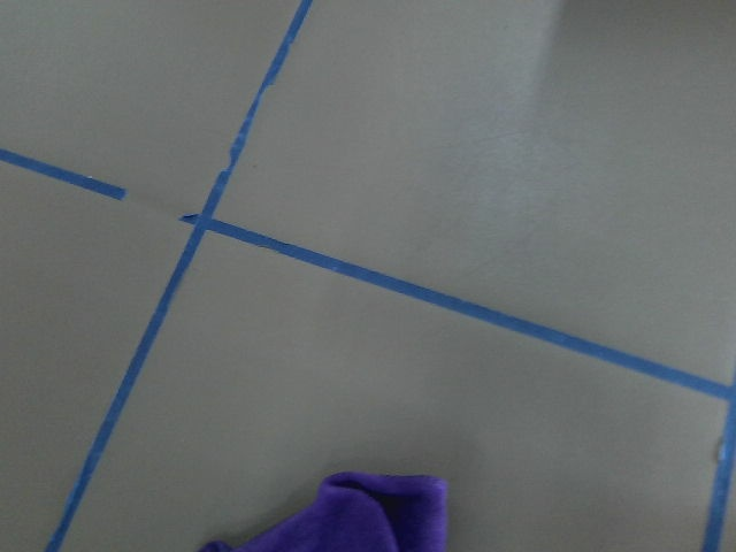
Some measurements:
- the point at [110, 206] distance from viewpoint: 42.5 cm.
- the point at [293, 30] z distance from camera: 45.9 cm.
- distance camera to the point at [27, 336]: 40.0 cm.
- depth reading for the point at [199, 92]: 44.9 cm.
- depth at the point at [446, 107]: 42.7 cm.
